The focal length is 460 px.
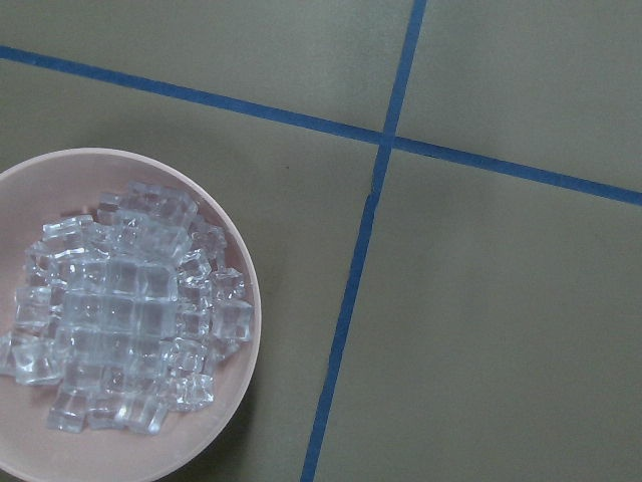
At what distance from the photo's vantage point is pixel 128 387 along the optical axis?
1.041 feet

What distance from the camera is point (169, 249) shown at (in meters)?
0.313

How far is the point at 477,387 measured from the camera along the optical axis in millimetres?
366

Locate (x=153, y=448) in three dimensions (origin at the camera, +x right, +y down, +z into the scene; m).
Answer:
(-0.113, 0.140, 0.311)

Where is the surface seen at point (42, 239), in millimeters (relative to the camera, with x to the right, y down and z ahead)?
(-191, 0, 316)

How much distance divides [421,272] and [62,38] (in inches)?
13.58

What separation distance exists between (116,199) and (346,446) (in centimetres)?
25.4

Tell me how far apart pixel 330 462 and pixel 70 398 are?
0.645ft

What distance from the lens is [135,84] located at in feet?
1.221

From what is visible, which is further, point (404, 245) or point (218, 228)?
point (404, 245)

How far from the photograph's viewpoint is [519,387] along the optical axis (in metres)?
0.366

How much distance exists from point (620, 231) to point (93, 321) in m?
0.399

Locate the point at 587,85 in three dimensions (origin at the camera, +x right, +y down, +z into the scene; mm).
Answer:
(212, -123, 369)

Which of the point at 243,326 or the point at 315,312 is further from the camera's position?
the point at 315,312

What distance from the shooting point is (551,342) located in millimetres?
366

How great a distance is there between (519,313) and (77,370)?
1.072 ft

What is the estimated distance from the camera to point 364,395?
36.6cm

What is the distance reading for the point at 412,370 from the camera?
36.6cm

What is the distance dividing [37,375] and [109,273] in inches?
3.27

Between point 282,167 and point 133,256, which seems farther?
point 282,167

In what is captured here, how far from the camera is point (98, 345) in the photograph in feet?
1.028
